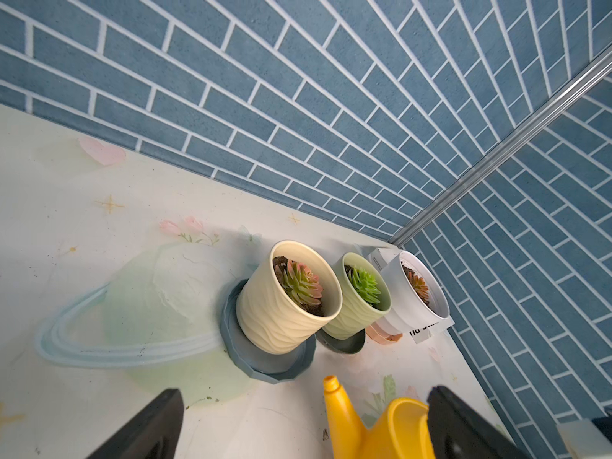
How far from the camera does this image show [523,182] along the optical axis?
0.681 meters

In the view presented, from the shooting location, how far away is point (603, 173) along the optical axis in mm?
580

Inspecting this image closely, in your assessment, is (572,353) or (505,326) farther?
(505,326)

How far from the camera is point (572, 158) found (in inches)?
24.47

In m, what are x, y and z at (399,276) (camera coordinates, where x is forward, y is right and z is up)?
(0.422, 0.154, -0.075)

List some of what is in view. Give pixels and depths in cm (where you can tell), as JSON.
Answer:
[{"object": "yellow watering can", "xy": [386, 429], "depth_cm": 21.7}, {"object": "desk", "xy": [44, 239], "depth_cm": 25.4}, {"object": "cream pot", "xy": [283, 313], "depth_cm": 26.2}, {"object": "succulent", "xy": [418, 286]}, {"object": "blue-grey saucer", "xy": [263, 363], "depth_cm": 29.6}, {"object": "blue brick wall", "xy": [303, 99], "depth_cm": 46.4}]

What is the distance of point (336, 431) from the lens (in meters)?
0.237

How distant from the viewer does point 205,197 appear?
1.442ft

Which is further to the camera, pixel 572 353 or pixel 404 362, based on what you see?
pixel 572 353

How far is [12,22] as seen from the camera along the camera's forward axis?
30.2cm

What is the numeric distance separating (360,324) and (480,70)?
1.743ft

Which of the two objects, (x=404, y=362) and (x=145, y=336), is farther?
(x=404, y=362)

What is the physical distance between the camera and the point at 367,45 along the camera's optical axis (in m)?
0.435

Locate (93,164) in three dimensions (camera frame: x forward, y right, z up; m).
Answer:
(0.346, -0.284, 0.080)

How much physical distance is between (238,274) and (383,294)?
227mm

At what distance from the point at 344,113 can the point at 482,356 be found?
2.248ft

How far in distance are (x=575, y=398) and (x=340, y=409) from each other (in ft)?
2.149

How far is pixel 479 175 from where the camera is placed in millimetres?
752
